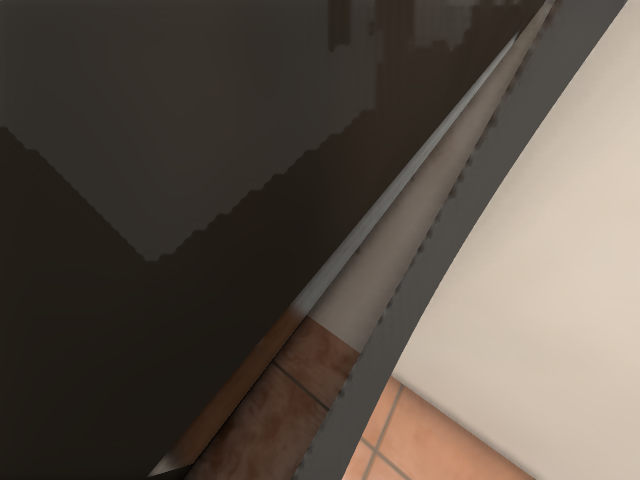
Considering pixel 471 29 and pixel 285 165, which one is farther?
pixel 471 29

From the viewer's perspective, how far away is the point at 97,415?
5.77 inches

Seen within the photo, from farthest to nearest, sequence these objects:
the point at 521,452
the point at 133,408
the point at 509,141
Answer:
the point at 521,452 → the point at 133,408 → the point at 509,141

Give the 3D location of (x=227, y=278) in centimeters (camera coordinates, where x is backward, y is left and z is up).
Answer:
(-19.2, 7.7, -3.2)

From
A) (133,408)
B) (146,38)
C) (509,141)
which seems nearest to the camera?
(509,141)

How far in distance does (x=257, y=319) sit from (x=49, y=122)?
0.242 metres

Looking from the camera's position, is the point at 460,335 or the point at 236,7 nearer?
the point at 236,7

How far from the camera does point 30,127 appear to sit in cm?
7.3

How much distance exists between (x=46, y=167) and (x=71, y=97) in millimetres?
26

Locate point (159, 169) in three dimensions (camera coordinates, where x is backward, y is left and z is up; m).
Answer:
(-0.110, 0.077, 0.034)

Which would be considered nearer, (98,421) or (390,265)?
(98,421)

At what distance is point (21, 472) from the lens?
123mm

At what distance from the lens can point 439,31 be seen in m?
0.337

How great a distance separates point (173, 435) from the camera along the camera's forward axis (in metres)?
0.238

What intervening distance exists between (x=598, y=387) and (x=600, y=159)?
0.167 metres

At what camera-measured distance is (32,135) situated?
0.244 feet

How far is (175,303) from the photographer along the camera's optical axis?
0.517ft

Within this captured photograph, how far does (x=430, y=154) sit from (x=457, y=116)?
1.173 feet

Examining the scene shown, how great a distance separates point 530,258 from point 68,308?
232 mm

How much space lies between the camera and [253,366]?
0.339m

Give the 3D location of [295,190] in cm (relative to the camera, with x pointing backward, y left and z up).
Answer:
(-21.6, 2.3, 4.6)

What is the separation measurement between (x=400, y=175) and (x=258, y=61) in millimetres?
515

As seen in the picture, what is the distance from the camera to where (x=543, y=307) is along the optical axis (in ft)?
0.462
